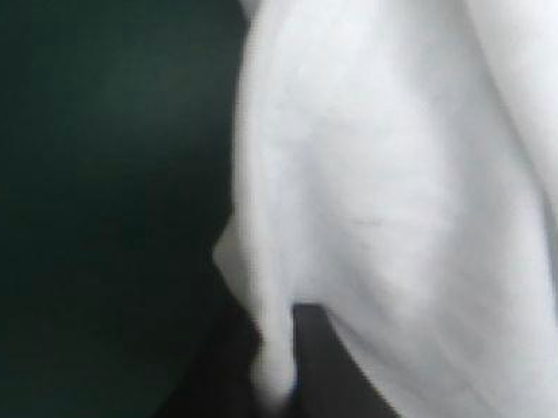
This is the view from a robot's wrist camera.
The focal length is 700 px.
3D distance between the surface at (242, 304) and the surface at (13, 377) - 0.04m
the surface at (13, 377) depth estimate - 0.11m
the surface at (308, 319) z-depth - 0.11m
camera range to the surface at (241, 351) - 0.10m
